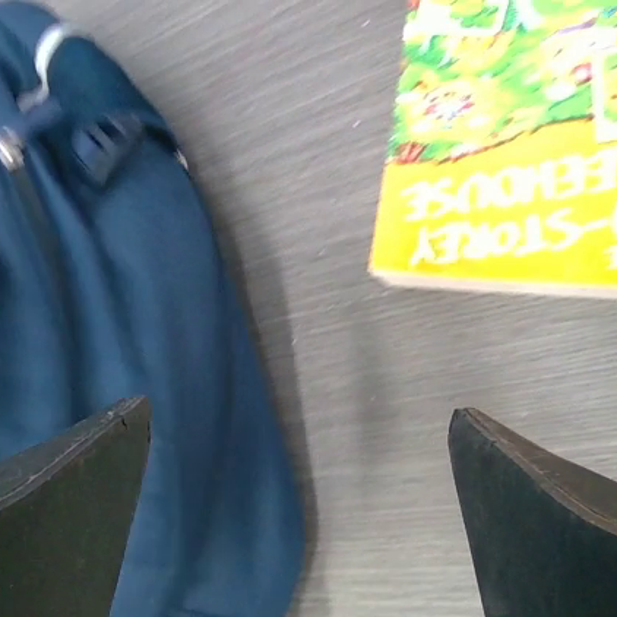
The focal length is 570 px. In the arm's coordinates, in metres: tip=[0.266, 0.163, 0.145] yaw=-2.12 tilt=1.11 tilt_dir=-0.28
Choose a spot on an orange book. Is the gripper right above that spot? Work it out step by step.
Orange book: at (557, 154)
Going straight down, the gripper lands at: (439, 432)
Error right in the picture ~ 0.060 m
Error up in the picture ~ 0.111 m
Picture right, in the arm's axes = (cos(yaw), sin(yaw)) = (cos(-2.12), sin(-2.12)) = (-0.522, -0.853)
Picture up, in the arm's axes = (-sin(yaw), cos(yaw)) = (0.853, -0.522)
Move = error right * picture right + error up * picture up = 0.060 * (-0.522, -0.853) + 0.111 * (0.853, -0.522) = (0.063, -0.109) m
Goal = tip + move = (0.266, 0.163) + (0.063, -0.109) = (0.329, 0.054) m
Length of the move = sqrt(0.063**2 + (-0.109)**2) = 0.126 m
Lined up (within 0.02 m)? 0.126 >= 0.02, so no
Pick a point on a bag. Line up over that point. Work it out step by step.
Bag: at (31, 269)
Going straight down, the gripper lands at: (439, 432)
Error right in the picture ~ -0.139 m
Error up in the picture ~ 0.066 m
Picture right, in the arm's axes = (cos(yaw), sin(yaw)) = (cos(-2.12), sin(-2.12)) = (-0.522, -0.853)
Picture up, in the arm's axes = (-sin(yaw), cos(yaw)) = (0.853, -0.522)
Move = error right * picture right + error up * picture up = -0.139 * (-0.522, -0.853) + 0.066 * (0.853, -0.522) = (0.129, 0.084) m
Goal = tip + move = (0.266, 0.163) + (0.129, 0.084) = (0.395, 0.247) m
Length of the move = sqrt(0.129**2 + 0.084**2) = 0.154 m
Lined up before moving (within 0.02 m)? 0.154 >= 0.02, so no
